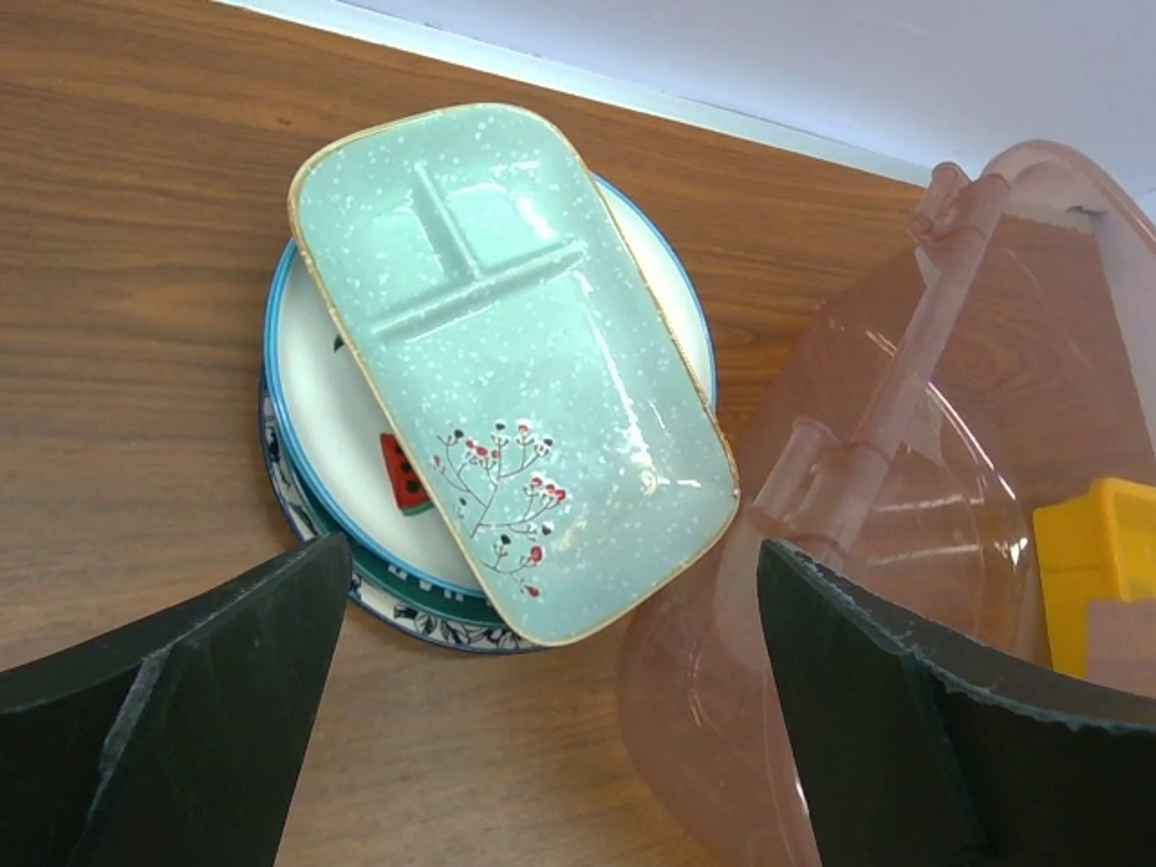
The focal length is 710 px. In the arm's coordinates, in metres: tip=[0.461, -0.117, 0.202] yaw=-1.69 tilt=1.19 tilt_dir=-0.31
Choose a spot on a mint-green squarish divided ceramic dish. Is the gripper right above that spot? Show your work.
Mint-green squarish divided ceramic dish: pixel (499, 320)
Where the gripper would land: (399, 602)
Error right in the picture ≈ 0.027 m
Error up in the picture ≈ 0.117 m
Picture right, in the arm's axes = (cos(yaw), sin(yaw)) = (cos(-1.69), sin(-1.69)) = (-0.119, -0.993)
Picture up, in the arm's axes = (-sin(yaw), cos(yaw)) = (0.993, -0.119)
Move = error right * picture right + error up * picture up = 0.027 * (-0.119, -0.993) + 0.117 * (0.993, -0.119) = (0.113, -0.041) m
New position = tip + move = (0.461, -0.117) + (0.113, -0.041) = (0.574, -0.158) m
Length of the move = sqrt(0.113^2 + (-0.041)^2) = 0.120 m
Lined up (within 0.02 m)? 0.120 >= 0.02, so no
